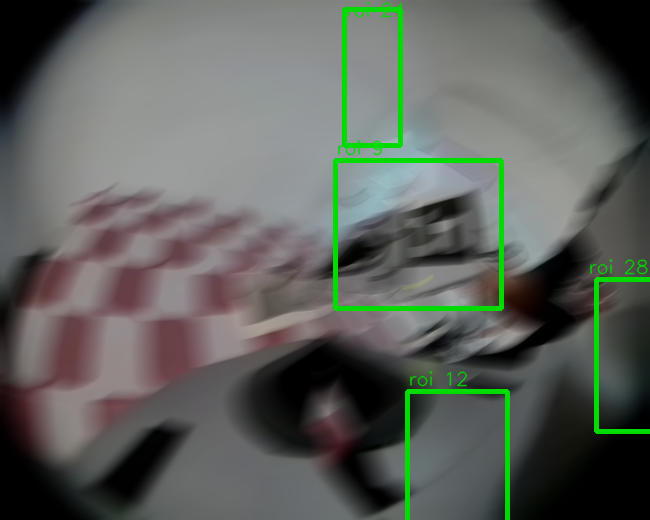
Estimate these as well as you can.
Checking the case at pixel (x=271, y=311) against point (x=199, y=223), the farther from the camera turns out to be point (x=199, y=223).
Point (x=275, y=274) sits 260 millimeters from the camera.
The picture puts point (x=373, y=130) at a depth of 1079 millimeters.
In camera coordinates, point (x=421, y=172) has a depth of 2349 millimeters.
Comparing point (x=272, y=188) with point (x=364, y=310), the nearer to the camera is point (x=364, y=310).
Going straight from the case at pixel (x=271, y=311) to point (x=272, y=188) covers 1029 millimeters.
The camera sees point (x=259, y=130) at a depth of 693 millimeters.
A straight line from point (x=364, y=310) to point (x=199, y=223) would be 488 millimeters long.
